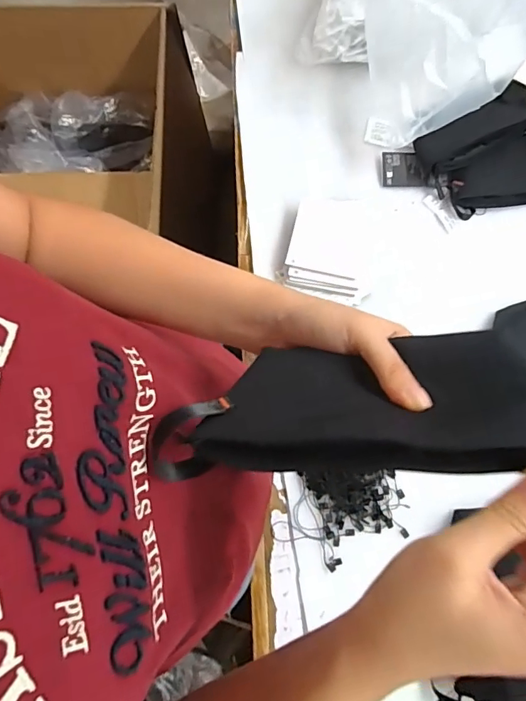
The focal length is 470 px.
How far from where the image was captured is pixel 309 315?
0.957 feet

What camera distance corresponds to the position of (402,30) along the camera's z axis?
1.724ft

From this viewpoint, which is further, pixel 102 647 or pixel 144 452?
pixel 144 452

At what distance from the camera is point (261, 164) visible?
63.7 centimetres

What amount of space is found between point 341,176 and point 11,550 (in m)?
0.572

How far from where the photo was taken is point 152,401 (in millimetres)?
271

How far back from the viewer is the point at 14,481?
7.88 inches

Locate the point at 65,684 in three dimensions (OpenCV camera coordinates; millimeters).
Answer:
(-76, 130, 199)

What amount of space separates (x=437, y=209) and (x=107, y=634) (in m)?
0.595

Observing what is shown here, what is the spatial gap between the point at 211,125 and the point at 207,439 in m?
1.210

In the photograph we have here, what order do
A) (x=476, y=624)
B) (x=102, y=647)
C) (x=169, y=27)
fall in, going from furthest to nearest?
1. (x=169, y=27)
2. (x=102, y=647)
3. (x=476, y=624)

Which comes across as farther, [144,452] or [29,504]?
[144,452]

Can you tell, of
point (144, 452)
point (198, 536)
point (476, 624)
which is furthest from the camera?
point (198, 536)

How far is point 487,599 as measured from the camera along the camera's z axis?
187 millimetres

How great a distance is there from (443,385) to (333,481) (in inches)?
12.37

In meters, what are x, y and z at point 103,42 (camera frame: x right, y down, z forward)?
(-0.324, -0.639, 0.978)

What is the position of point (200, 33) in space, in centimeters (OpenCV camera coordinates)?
(-12.9, -68.1, 99.1)

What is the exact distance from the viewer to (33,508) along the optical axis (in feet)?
0.671

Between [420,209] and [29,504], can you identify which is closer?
[29,504]

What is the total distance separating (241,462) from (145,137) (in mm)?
1069

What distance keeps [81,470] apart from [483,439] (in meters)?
0.184

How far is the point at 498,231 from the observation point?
608mm

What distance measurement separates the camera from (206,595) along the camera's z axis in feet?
1.031
